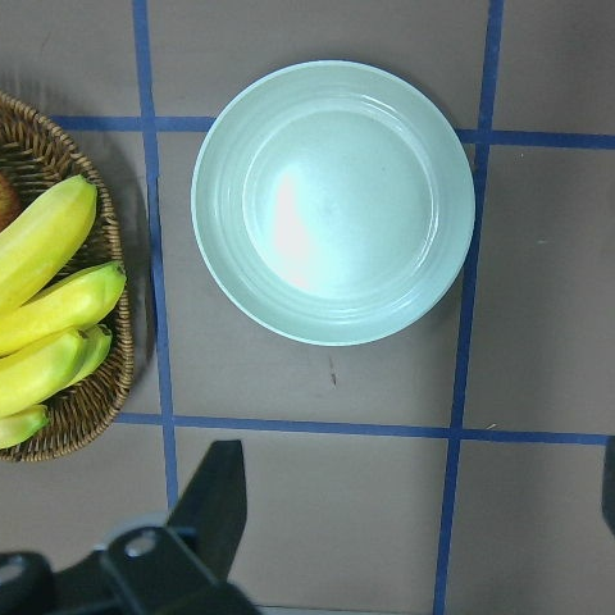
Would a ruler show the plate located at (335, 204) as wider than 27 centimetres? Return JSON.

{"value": false}

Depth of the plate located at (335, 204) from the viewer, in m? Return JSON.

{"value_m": 0.434}

